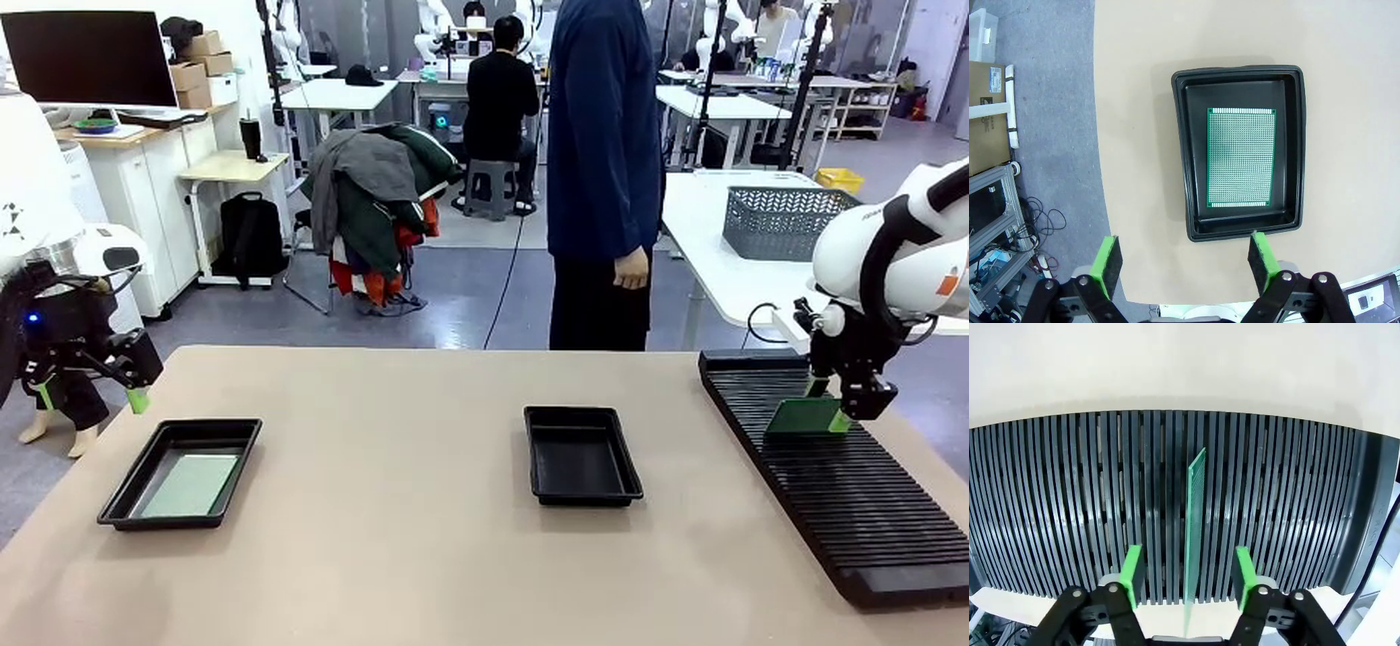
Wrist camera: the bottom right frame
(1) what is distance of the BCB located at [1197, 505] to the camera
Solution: 188mm.
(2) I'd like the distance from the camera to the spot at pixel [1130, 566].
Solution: 118mm.
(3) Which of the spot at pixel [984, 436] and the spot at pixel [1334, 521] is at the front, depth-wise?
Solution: The spot at pixel [984, 436].
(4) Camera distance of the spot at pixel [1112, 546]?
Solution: 197mm.
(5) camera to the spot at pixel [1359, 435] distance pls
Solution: 186mm.
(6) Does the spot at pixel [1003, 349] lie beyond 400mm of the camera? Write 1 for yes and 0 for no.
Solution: 0
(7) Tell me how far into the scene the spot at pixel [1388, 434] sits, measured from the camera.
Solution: 209mm.
